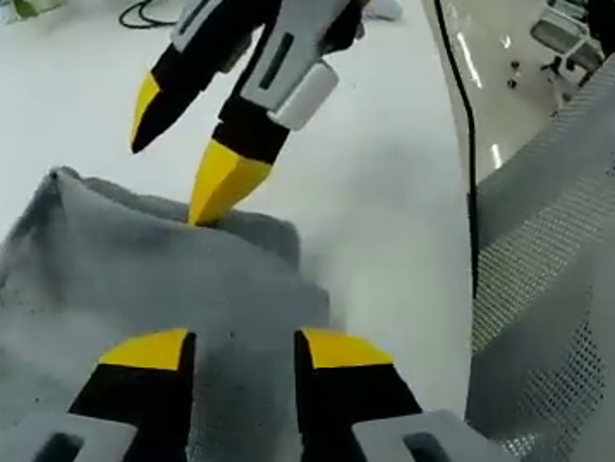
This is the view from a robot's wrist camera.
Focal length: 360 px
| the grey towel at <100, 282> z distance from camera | 6.5 inches. |
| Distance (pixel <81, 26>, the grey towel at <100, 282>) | 19.6 inches. |
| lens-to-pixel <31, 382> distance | 5.1 inches. |
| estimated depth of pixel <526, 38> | 94.7 inches. |
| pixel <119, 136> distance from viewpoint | 11.1 inches. |
